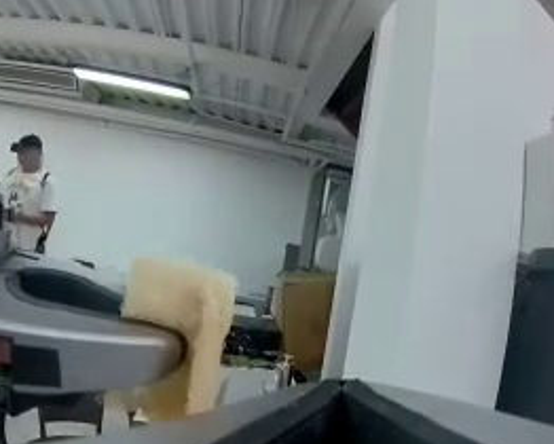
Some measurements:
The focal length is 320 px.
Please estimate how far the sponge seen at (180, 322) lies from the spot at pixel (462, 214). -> 0.50 m.
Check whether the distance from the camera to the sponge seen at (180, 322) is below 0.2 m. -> Yes.
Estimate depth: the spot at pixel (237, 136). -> 4.06 m.
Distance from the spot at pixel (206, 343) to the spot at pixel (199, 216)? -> 3.93 m.
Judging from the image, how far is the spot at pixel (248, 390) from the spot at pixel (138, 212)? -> 3.33 m.
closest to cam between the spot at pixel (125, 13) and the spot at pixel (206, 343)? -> The spot at pixel (206, 343).
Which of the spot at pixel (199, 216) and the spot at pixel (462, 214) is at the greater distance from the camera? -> The spot at pixel (199, 216).
